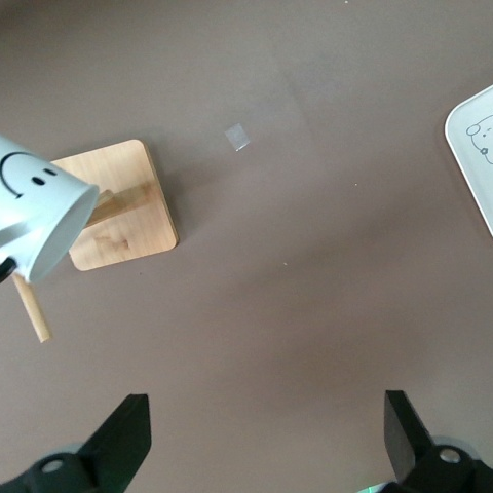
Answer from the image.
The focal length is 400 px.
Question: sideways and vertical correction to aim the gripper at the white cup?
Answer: Slide 16.3 cm to the left and 8.2 cm up.

